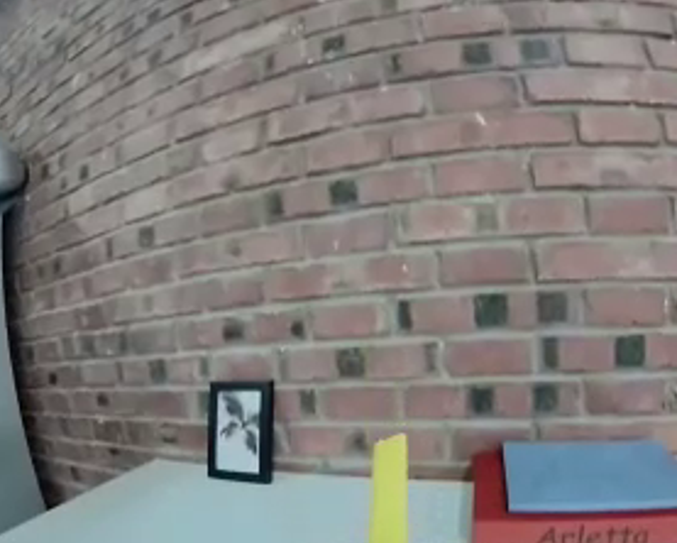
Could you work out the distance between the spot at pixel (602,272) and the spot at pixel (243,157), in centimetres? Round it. About 53cm.
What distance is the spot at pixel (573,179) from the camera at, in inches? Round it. About 17in.
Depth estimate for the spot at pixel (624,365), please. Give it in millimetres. About 373mm.
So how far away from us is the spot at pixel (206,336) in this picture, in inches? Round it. About 23in.
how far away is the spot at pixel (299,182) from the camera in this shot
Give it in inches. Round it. About 22in.
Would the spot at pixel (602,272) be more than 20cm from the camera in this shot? Yes.
